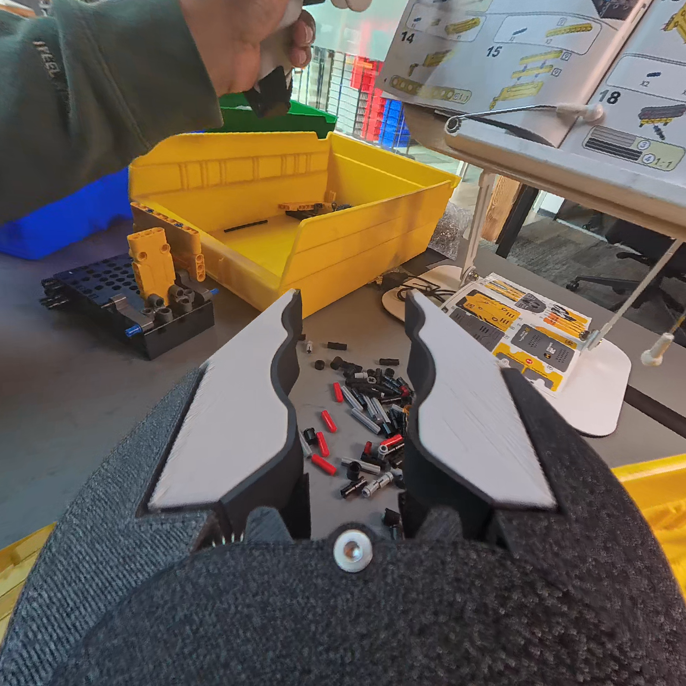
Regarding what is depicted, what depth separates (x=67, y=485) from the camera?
0.595 feet

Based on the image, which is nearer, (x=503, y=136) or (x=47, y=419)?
(x=47, y=419)

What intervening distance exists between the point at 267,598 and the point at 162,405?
0.05m

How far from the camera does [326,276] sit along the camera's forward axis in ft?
0.96

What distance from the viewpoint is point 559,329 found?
351 mm

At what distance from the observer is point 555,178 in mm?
226

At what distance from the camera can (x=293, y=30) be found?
0.801 ft

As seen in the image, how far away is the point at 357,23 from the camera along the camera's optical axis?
4.05 meters

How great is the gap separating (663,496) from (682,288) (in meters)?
2.90

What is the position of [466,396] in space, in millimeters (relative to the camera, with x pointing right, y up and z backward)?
(30, -13, -84)

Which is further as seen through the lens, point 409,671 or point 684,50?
point 684,50

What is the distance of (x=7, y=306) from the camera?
268mm

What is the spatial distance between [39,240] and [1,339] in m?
0.11

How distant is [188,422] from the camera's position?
0.260ft

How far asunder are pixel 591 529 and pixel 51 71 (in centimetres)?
30.7

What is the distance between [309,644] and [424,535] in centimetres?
2.3

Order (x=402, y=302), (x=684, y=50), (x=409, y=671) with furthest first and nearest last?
(x=402, y=302)
(x=684, y=50)
(x=409, y=671)

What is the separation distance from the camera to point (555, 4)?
21.0 centimetres

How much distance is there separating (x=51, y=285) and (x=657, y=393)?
51.4cm

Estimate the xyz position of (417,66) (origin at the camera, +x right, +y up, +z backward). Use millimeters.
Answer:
(64, 235, -280)

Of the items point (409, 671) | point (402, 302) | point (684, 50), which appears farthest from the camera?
point (402, 302)

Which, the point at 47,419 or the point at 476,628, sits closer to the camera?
the point at 476,628

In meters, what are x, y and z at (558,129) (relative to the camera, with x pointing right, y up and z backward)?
(0.144, 0.142, -0.218)
